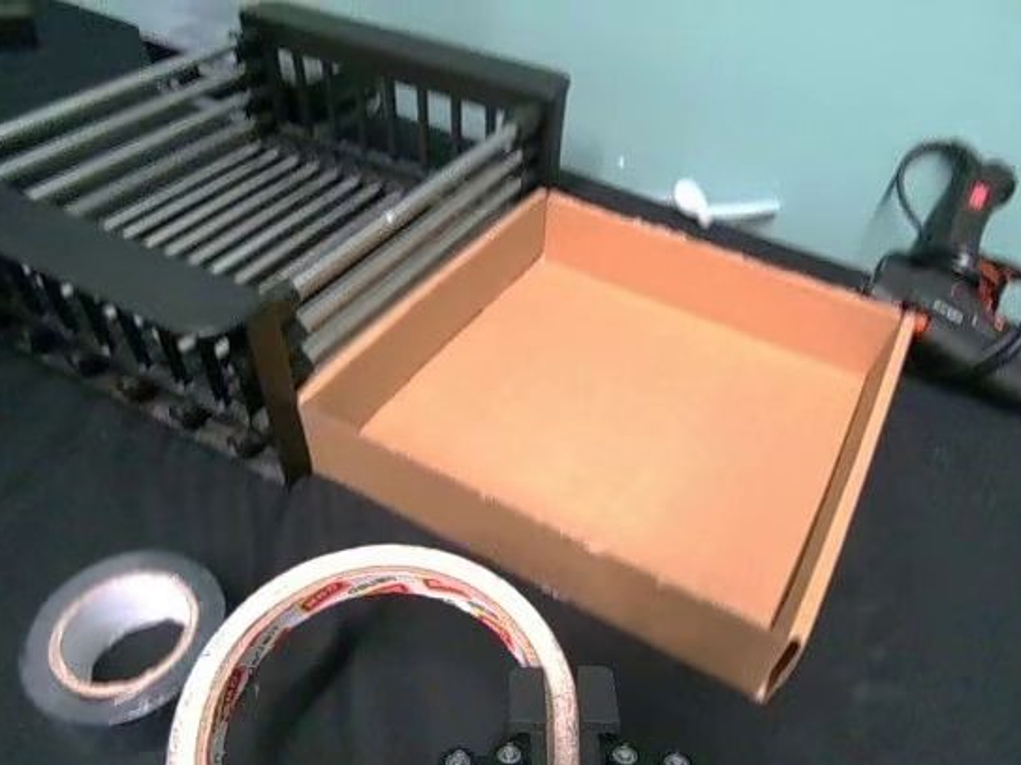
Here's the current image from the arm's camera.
width (the brown box)	20 centimeters.
closer: the brown box or the white tape located at x=335, y=577	The white tape.
